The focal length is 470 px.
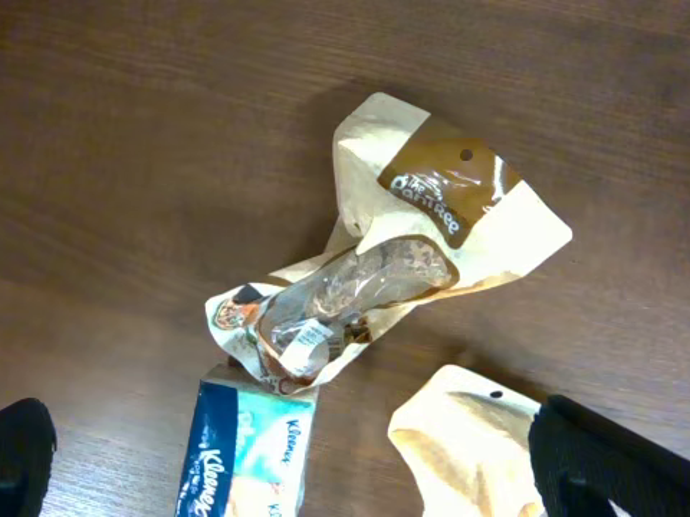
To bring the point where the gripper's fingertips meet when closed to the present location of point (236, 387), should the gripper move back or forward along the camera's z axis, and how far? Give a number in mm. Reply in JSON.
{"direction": "forward", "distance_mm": 189}

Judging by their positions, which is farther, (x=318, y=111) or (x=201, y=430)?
(x=318, y=111)

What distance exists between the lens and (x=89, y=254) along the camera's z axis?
340mm

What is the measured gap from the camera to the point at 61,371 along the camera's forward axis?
34.0 centimetres

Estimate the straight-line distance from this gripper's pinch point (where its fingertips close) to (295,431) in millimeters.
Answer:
200

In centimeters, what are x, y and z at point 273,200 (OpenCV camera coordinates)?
(-5.2, -4.2, 33.8)

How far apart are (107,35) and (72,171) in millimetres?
108

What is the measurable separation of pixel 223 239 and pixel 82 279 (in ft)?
0.38

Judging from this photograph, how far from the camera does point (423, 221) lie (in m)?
0.29

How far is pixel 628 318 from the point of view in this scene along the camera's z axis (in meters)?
0.33

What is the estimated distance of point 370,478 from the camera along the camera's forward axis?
33.4cm

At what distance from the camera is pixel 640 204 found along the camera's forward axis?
332mm

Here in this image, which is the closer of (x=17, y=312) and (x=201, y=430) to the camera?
(x=201, y=430)

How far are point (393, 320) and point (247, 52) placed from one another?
0.22 metres

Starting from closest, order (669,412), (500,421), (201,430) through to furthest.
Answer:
(201,430) → (500,421) → (669,412)

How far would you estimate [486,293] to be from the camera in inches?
13.11

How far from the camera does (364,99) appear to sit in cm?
33.7

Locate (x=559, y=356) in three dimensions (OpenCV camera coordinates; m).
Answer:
(0.146, 0.068, 0.332)

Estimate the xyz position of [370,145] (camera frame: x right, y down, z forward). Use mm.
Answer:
(15, -71, 295)

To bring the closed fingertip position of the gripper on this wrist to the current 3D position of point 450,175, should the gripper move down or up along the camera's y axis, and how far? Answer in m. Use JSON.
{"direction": "up", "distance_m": 0.085}

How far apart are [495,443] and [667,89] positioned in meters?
0.26

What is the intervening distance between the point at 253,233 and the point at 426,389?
160mm

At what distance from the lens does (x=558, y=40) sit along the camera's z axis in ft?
1.09

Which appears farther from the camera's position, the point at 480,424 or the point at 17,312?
the point at 17,312

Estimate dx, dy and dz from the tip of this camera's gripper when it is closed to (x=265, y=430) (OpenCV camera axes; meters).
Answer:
(-0.040, 0.070, 0.184)

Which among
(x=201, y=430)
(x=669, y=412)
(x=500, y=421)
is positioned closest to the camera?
(x=201, y=430)

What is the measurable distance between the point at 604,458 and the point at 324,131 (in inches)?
11.57
